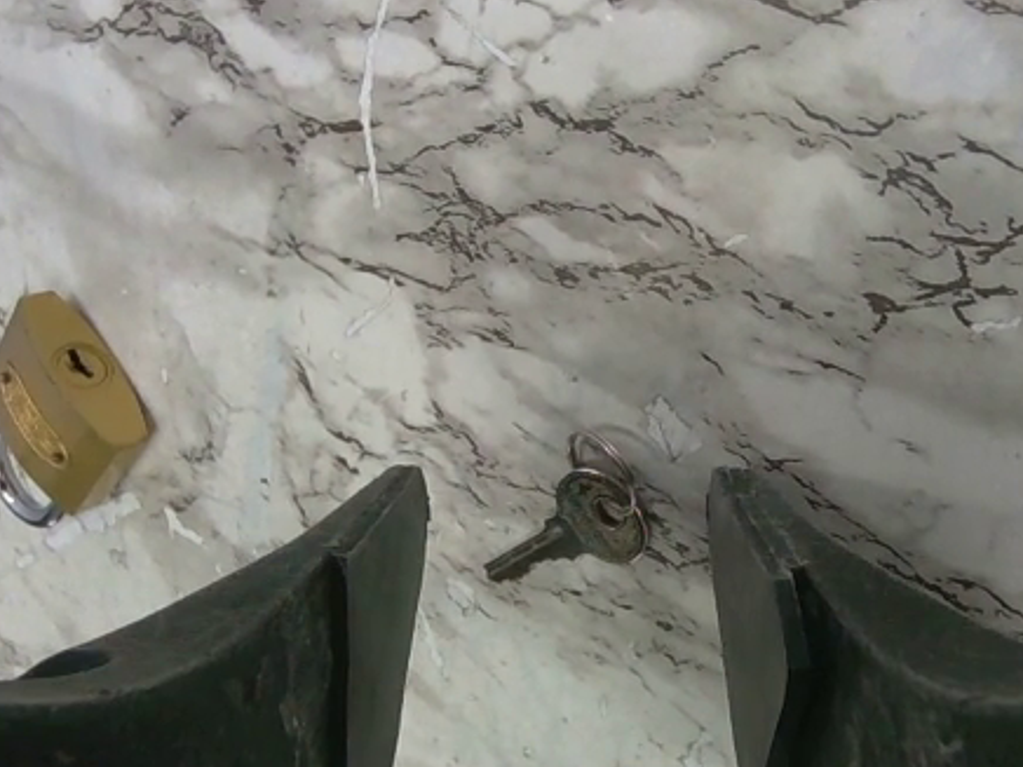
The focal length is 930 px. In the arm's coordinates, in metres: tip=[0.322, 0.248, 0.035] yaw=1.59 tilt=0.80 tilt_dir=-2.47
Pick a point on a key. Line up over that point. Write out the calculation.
Key: pixel (597, 519)
Going straight down, the gripper lands at: (625, 448)
Gap right in the image ≈ -0.005 m
Gap up in the image ≈ -0.014 m
Image right, in the arm's axes = (cos(yaw), sin(yaw)) = (cos(1.59), sin(1.59)) = (-0.019, 1.000)
Image up, in the arm's axes = (-sin(yaw), cos(yaw)) = (-1.000, -0.019)
Move = gap right · image right + gap up · image up = -0.005 · (-0.019, 1.000) + (-0.014) · (-1.000, -0.019) = (0.014, -0.005) m
New position = tip + move = (0.322, 0.248) + (0.014, -0.005) = (0.336, 0.243) m
Distance to move = √(0.014² + (-0.005)²) = 0.015 m
Lined up before the move (within 0.02 m)? 0.015 < 0.02, so yes
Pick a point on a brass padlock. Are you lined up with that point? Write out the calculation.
Brass padlock: pixel (66, 423)
Going straight down, the gripper lands at: (625, 448)
Gap right in the image ≈ -0.152 m
Gap up in the image ≈ -0.017 m (measured in the arm's xy plane; from this camera angle, the point appears above the landing spot)
Image right, in the arm's axes = (cos(yaw), sin(yaw)) = (cos(1.59), sin(1.59)) = (-0.019, 1.000)
Image up, in the arm's axes = (-sin(yaw), cos(yaw)) = (-1.000, -0.019)
Move = gap right · image right + gap up · image up = -0.152 · (-0.019, 1.000) + (-0.017) · (-1.000, -0.019) = (0.020, -0.152) m
New position = tip + move = (0.322, 0.248) + (0.020, -0.152) = (0.342, 0.096) m
Distance to move = √(0.020² + (-0.152)²) = 0.153 m
Lined up (within 0.02 m)? 0.153 ≥ 0.02, so no
